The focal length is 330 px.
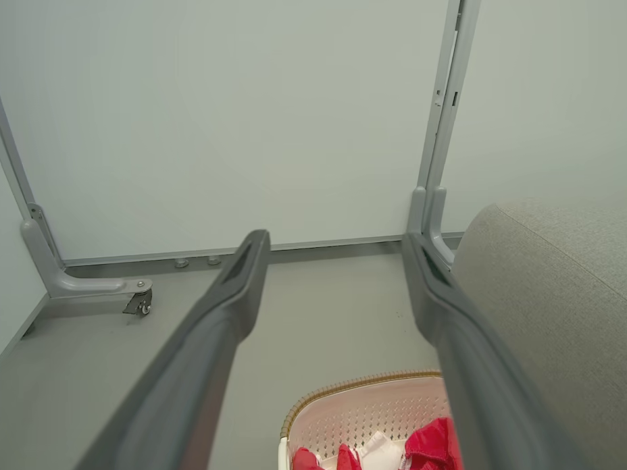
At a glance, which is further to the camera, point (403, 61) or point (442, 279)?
point (403, 61)

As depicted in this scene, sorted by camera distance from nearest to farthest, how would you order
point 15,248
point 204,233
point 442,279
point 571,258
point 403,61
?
point 442,279
point 571,258
point 15,248
point 403,61
point 204,233

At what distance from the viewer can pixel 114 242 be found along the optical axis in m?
0.842

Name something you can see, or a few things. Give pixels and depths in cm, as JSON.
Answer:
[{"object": "basket", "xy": [360, 413], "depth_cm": 51.0}, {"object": "clothing", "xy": [426, 450], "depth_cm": 48.8}]

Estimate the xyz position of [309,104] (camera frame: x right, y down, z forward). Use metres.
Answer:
(-0.010, -0.308, 0.766)

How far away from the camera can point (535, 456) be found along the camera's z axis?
0.050 meters

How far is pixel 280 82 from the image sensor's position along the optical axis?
2.396 feet

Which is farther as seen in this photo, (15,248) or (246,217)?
(246,217)

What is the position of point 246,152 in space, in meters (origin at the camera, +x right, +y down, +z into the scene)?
(-0.160, -0.198, 0.793)

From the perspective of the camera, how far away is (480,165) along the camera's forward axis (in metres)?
0.928

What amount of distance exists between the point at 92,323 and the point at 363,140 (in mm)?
782

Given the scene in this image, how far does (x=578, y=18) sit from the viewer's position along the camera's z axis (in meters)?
0.767

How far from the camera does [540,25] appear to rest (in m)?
0.762

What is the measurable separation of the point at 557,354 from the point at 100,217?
0.949 meters

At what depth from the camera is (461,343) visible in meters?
0.070

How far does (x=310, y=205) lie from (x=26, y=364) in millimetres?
709

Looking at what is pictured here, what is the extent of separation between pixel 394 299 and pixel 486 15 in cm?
72.7

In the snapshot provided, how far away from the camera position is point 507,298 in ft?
1.785
